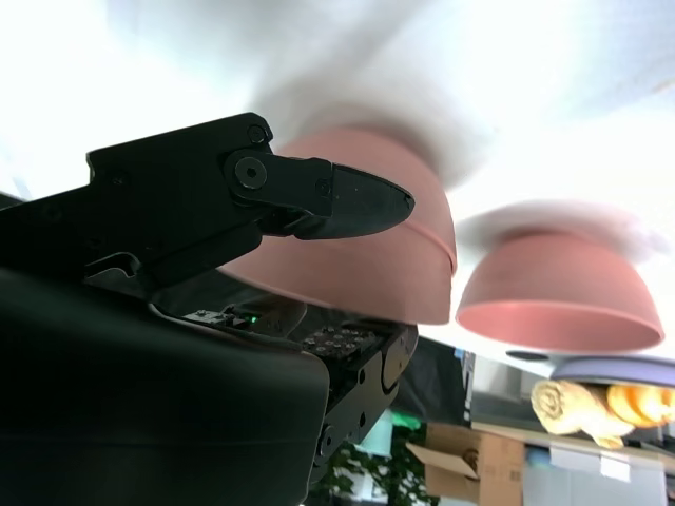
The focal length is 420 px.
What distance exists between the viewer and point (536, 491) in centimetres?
158.6

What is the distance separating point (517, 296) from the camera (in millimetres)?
230

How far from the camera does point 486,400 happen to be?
1521 millimetres

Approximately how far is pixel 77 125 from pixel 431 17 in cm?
25.9

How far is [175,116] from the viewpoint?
0.837 feet

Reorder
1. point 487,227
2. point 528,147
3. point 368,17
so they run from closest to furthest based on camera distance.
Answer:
point 368,17 → point 528,147 → point 487,227

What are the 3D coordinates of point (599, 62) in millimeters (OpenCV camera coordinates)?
(96, -71, 152)

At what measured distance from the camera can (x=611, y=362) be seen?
0.461 meters

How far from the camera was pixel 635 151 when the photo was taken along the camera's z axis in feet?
0.611

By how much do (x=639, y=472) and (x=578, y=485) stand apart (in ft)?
0.700

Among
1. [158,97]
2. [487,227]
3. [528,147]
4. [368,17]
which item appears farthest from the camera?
[487,227]

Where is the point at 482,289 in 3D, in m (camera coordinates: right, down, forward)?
(0.087, 0.020, 0.254)

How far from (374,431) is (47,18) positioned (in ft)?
2.800

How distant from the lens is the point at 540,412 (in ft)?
1.691

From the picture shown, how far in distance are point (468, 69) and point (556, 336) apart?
0.739ft

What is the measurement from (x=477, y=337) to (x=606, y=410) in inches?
6.86

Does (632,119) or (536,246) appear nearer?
(632,119)

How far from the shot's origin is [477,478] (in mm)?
1532

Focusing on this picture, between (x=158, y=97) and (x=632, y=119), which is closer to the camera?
(x=632, y=119)

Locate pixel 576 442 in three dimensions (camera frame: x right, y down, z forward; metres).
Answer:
(0.720, 0.569, 1.255)

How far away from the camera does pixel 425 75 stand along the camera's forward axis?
17.9cm

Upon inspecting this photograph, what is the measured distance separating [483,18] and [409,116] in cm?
6.2

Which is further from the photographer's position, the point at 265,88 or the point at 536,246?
the point at 536,246
